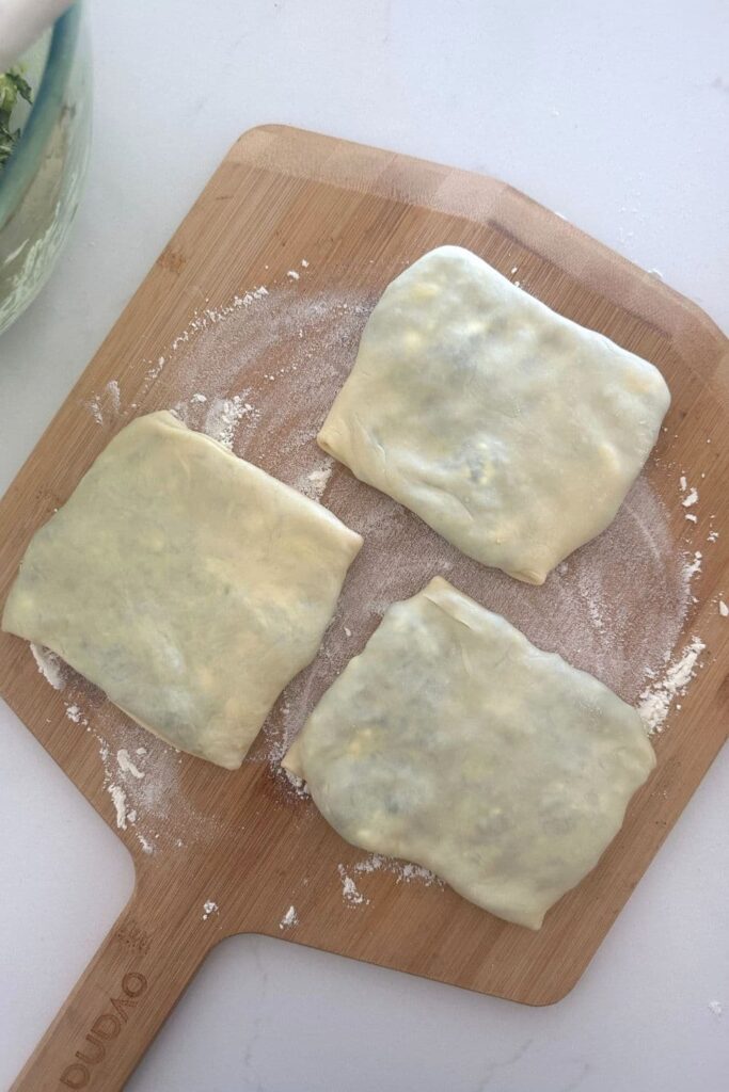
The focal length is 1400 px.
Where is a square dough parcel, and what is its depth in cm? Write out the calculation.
Pixel: (473, 754)
Edge pixels: (335, 681), (618, 829)
Span in the image = √((618 - 335)² + (829 - 681)²) = 319 px
Real span ≈ 13.0 cm
Distance = focal length × real span / span in the image = 1400 × 13.0 / 319 = 57.1 cm
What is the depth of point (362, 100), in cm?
60.7
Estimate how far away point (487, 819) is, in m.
0.57
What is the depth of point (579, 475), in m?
0.57
